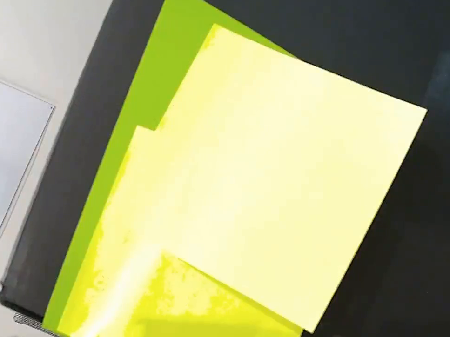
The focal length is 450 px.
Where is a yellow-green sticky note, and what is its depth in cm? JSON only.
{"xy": [291, 150], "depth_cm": 14.4}
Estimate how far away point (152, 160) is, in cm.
15.3
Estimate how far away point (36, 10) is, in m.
2.090
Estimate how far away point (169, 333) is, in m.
0.147
